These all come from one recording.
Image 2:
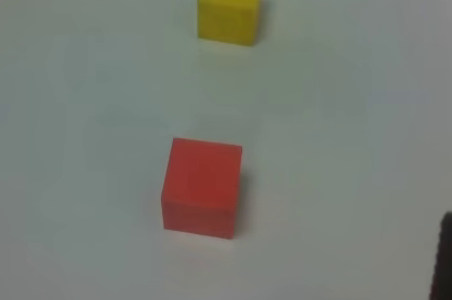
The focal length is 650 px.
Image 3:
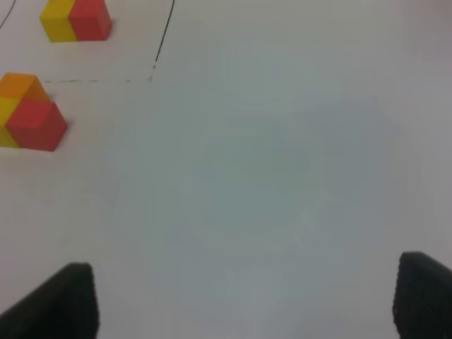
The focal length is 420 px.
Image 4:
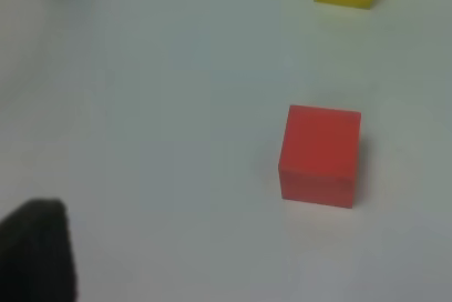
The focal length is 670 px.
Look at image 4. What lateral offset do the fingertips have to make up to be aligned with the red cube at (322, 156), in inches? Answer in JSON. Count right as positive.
{"right_in": 0.7}
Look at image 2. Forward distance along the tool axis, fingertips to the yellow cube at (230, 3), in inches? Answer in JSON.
{"estimate_in": 13.0}
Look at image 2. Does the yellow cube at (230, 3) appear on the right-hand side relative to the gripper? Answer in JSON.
{"estimate": true}
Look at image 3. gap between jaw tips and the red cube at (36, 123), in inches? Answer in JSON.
{"estimate_in": 15.5}
